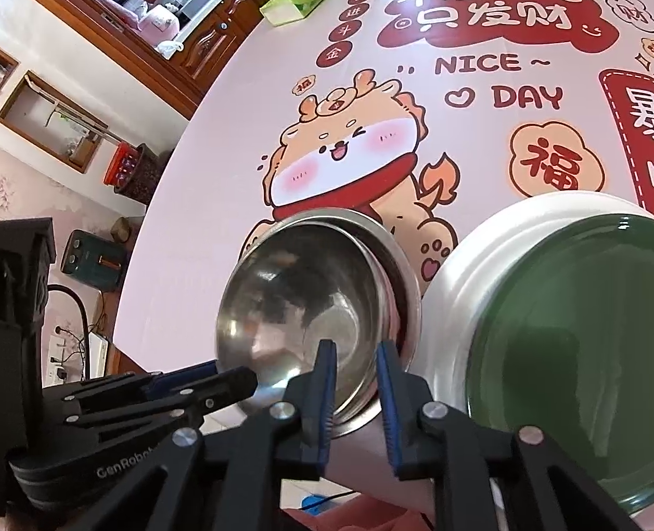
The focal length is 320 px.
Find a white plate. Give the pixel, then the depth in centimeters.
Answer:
(483, 241), 18.5 centimeters

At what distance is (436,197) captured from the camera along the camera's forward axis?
23.2 cm

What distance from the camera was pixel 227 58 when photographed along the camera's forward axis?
132.9cm

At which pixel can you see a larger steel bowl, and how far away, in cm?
(394, 250), 17.8 cm

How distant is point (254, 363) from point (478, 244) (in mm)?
163

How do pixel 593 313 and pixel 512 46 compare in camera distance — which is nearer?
pixel 593 313

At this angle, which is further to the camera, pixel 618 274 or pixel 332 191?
pixel 332 191

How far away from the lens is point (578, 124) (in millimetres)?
185

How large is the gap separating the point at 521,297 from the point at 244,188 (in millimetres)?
308

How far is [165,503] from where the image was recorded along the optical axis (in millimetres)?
46

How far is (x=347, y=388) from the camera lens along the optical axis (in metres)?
0.165

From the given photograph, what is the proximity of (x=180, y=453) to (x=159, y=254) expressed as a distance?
0.410 m

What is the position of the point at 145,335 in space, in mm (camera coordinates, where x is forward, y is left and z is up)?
(376, 248, -93)

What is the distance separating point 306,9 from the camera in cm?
47.0

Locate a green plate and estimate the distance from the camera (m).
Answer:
(601, 334), 0.126 m

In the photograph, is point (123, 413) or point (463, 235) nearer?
point (123, 413)

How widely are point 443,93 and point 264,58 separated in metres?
0.378

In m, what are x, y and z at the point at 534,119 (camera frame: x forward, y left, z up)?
(0.208, -0.173, 0.126)

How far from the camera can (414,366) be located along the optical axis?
0.182 meters

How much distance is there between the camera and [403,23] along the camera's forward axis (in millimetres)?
335
